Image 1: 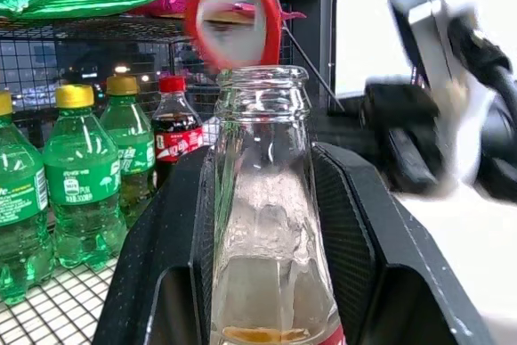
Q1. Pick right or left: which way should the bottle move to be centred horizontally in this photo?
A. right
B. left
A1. A

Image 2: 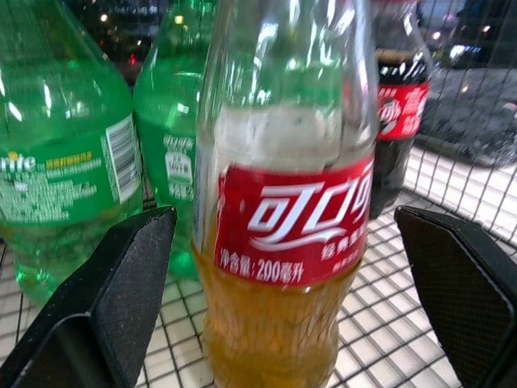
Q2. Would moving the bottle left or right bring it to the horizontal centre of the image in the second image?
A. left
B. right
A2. B

